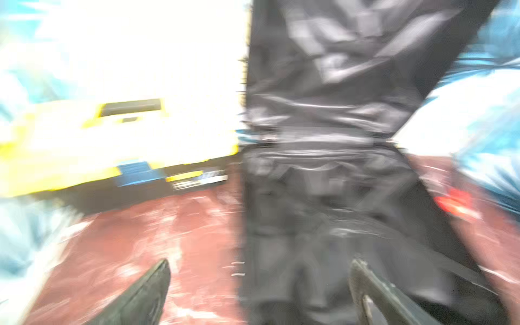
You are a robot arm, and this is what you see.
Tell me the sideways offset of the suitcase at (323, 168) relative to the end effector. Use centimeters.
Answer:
Right by 17 centimetres.
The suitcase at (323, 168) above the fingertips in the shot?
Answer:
Yes.
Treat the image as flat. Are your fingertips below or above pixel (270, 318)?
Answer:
Above.
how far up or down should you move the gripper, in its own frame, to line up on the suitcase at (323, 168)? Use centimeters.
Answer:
Down by 15 centimetres.
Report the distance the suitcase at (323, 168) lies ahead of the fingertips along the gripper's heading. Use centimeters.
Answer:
~36 centimetres.
